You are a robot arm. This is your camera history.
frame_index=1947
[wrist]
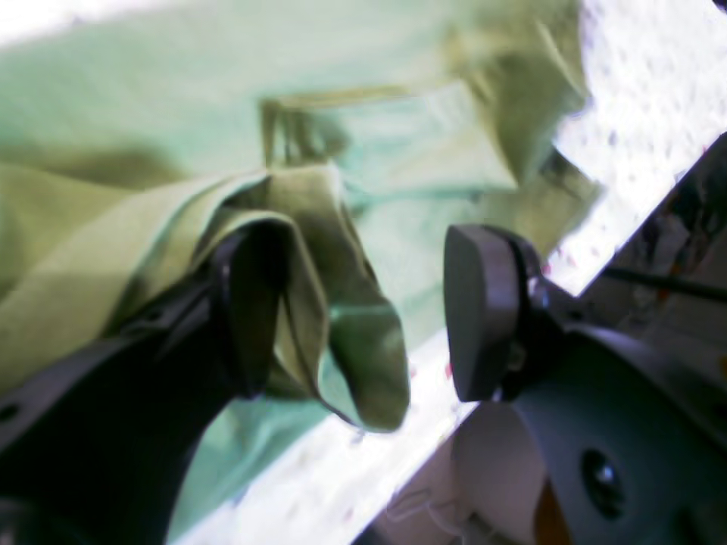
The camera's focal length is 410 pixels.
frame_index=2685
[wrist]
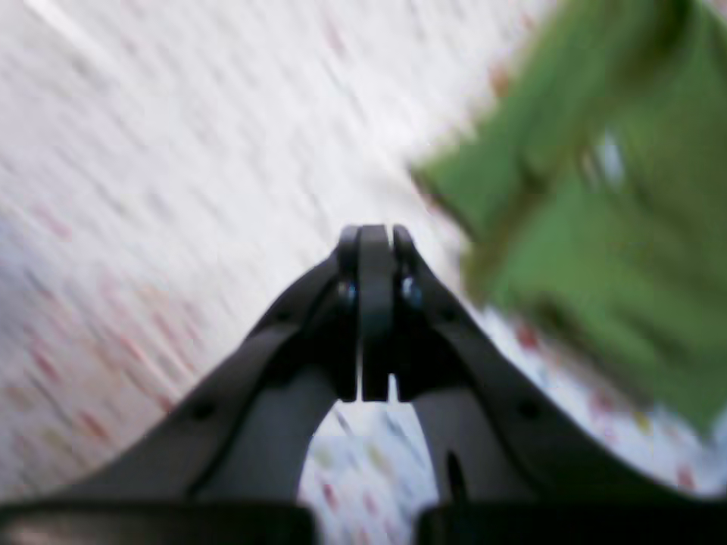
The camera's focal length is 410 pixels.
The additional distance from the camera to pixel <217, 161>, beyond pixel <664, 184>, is 49 mm.
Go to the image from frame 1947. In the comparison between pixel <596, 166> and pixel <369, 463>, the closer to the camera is pixel <369, 463>.
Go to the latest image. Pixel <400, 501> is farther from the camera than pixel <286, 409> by 186 mm.
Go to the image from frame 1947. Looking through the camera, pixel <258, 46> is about 145 mm away.
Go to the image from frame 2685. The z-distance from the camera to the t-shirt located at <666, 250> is 222 mm.
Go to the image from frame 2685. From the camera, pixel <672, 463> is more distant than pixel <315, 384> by 137 mm.
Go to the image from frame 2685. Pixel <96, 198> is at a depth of 287 mm.
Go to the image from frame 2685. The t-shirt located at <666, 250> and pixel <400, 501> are 221 mm apart.
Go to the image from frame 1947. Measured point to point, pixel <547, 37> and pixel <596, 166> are 156 mm apart.
